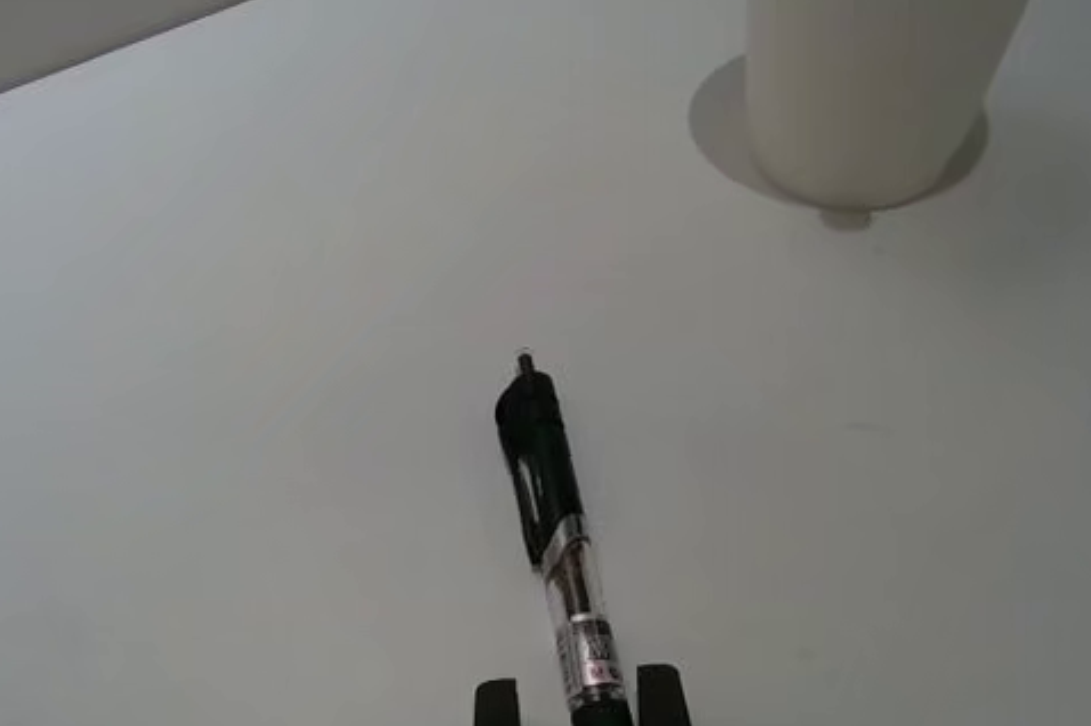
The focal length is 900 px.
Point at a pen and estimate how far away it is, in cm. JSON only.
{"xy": [528, 414], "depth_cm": 21.1}
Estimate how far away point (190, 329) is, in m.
0.244
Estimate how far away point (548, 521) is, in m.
0.198
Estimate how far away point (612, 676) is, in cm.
17.9
